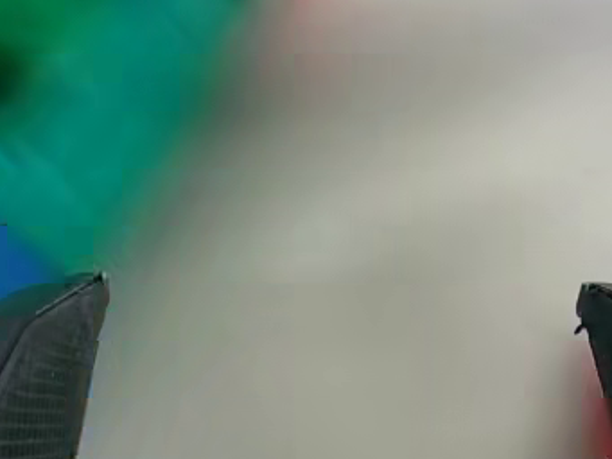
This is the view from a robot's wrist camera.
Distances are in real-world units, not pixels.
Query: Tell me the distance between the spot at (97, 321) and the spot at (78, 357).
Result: 1.0 cm
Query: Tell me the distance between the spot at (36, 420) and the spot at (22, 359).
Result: 0.7 cm
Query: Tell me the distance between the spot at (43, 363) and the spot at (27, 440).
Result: 0.9 cm
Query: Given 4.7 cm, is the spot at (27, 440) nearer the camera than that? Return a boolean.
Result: false
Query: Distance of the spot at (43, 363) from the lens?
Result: 7.5 cm
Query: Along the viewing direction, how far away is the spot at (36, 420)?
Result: 7.2 cm
